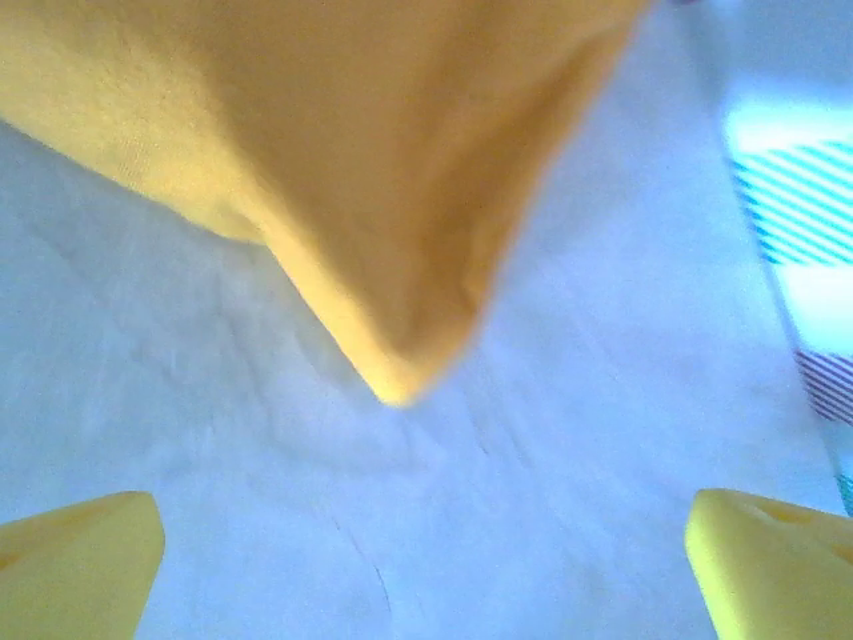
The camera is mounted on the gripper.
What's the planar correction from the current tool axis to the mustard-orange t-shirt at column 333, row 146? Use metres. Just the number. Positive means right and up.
[-0.020, 0.056]
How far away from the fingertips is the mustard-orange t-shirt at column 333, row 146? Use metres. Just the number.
0.080
